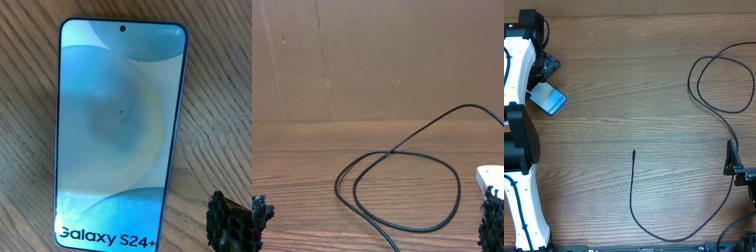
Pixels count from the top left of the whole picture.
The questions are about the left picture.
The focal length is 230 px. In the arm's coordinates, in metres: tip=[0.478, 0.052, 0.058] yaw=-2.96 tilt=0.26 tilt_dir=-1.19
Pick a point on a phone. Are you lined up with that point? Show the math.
Phone: pixel (117, 126)
Where the gripper would land: (106, 161)
Offset right in the image ≈ 0.006 m
Offset up in the image ≈ 0.023 m
Image right, in the arm's axes = (cos(yaw), sin(yaw)) = (cos(-2.96), sin(-2.96)) = (-0.984, -0.181)
Image up, in the arm's axes = (-sin(yaw), cos(yaw)) = (0.181, -0.984)
Move = offset right * image right + offset up * image up = 0.006 * (-0.984, -0.181) + 0.023 * (0.181, -0.984) = (-0.002, -0.024) m
Target = tip + move = (0.478, 0.052) + (-0.002, -0.024) = (0.476, 0.028) m
Length of the move = sqrt((-0.002)^2 + (-0.024)^2) = 0.024 m
Lined up (within 0.02 m)? 0.024 >= 0.02, so no
